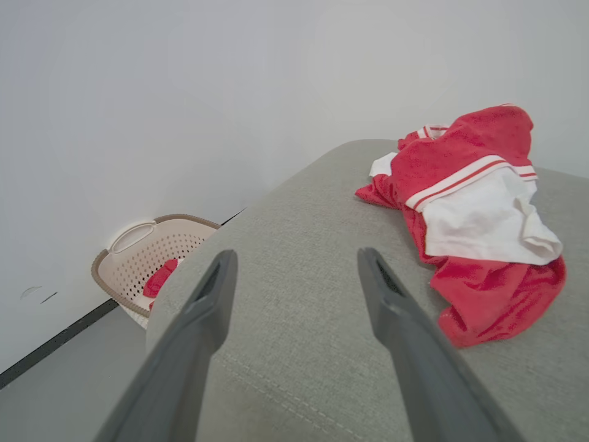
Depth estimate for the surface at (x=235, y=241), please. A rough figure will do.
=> 0.32 metres
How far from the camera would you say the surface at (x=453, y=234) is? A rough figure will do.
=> 0.25 metres
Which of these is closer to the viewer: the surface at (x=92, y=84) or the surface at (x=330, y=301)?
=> the surface at (x=330, y=301)
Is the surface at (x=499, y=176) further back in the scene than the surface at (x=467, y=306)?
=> yes
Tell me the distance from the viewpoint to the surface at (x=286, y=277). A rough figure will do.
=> 0.27 metres
